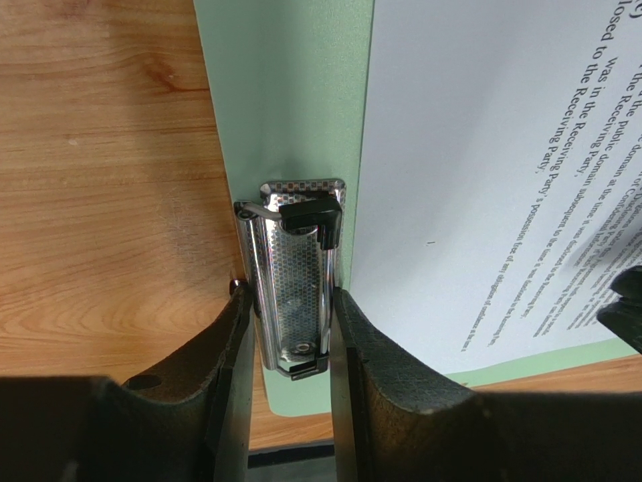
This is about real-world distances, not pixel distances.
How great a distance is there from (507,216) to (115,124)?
0.398 ft

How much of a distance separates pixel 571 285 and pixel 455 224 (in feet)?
0.273

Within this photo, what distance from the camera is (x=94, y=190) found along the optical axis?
106 millimetres

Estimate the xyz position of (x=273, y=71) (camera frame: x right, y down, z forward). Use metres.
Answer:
(-0.010, -0.036, 0.091)

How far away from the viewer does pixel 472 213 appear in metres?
0.142

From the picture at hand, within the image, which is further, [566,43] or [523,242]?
[523,242]

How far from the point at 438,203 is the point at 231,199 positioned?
0.063 meters

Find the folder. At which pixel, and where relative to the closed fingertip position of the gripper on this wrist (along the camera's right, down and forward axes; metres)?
[285, 102], offset (0.001, -0.052, -0.052)

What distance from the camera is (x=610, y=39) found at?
10.4 centimetres

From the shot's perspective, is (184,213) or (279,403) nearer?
(184,213)

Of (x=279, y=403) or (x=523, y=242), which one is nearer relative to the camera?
(x=523, y=242)

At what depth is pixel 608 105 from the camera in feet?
0.394

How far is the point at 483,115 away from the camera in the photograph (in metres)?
0.114

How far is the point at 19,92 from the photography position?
0.278ft

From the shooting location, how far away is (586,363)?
0.272 meters

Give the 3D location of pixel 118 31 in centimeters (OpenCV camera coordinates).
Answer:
(-3.9, -4.0, 8.1)

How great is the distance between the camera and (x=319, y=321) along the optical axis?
0.158m
